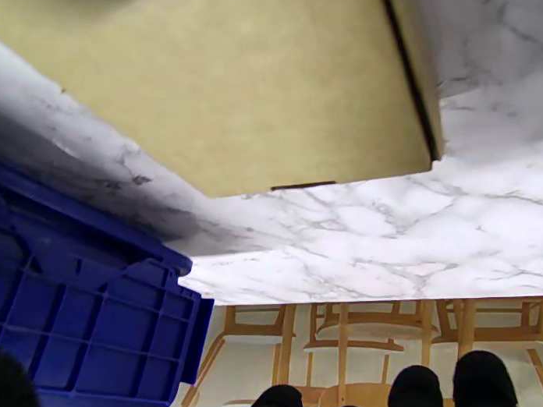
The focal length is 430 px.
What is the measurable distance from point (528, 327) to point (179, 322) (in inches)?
20.05

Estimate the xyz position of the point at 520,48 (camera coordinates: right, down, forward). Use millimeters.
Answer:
(83, -51, 140)

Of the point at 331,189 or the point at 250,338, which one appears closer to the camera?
the point at 331,189

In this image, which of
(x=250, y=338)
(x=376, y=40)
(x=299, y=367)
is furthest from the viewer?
(x=250, y=338)

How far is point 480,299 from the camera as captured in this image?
60.7 centimetres

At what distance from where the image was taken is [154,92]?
13.9 centimetres

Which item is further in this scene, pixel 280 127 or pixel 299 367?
pixel 299 367

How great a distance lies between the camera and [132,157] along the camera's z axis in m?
0.245

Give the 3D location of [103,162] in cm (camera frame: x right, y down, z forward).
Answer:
(-9.4, -2.2, 25.3)

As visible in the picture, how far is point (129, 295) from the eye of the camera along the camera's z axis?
0.277 meters

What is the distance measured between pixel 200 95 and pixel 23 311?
0.537 ft

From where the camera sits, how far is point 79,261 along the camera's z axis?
250 millimetres

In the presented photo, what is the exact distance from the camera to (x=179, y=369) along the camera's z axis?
29.7cm

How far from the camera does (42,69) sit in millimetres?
138

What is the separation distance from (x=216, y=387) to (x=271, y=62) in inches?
26.30

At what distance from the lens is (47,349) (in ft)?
0.759

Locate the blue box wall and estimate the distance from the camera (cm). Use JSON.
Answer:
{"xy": [51, 316], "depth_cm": 23.5}

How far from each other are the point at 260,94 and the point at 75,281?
0.174 m
